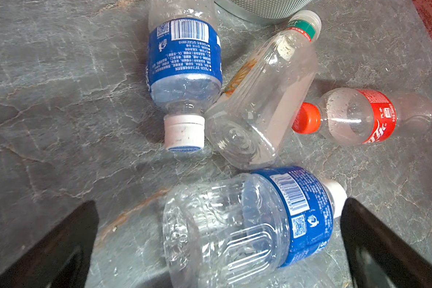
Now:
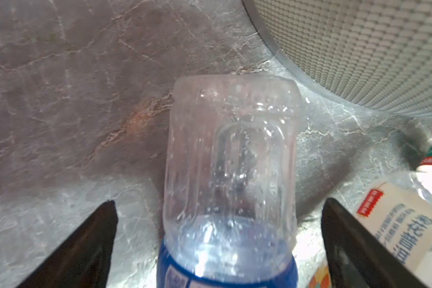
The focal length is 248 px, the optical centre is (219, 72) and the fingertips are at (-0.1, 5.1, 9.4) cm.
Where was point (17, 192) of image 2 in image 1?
[48, 22]
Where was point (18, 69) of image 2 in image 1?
out of view
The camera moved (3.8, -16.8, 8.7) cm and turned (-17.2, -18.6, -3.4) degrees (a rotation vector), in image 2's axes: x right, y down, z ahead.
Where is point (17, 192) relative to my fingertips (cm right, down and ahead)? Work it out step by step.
Match in image 1: (48, 22)
Lens distortion: small
With the camera's turn undone = (48, 22) rotated by (17.2, 18.6, 3.4) degrees = (142, -56)
Parallax in y = -56 - 192 = -248 px
Pixels from centre = -56 - 72 = -128 px
Depth = (focal length * move down - pixels from centre * move ahead) / parallax = (248 * (-16.8) - (-128) * 8.7) / (-248) = (-4166.4 - (-1113.6)) / (-248) = -3052.8 / (-248) = 12.3 cm
Right of the camera ~ -10.1 cm
Down from the camera ~ 5.6 cm
From the fingertips = (right, down, depth) - fingertips = (-10.1, 5.6, 12.3) - (-0.1, 5.1, 9.4) = (-10.0, 0.5, 2.9) cm
Between the fingers? no
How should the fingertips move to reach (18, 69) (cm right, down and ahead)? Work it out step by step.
Match in image 1: out of view, so can't triangulate
Depth by eye ~ 13.4 cm
Right of the camera = (x - centre x) * depth / focal length = (18 - 219) * 13.4 / 248 = -10.9 cm
Down from the camera = (y - centre y) * depth / focal length = (69 - 72) * 13.4 / 248 = -0.2 cm
From the fingertips = (right, down, depth) - fingertips = (-10.9, -0.2, 13.4) - (-0.1, 5.1, 9.4) = (-10.8, -5.3, 4.0) cm
Between the fingers? no
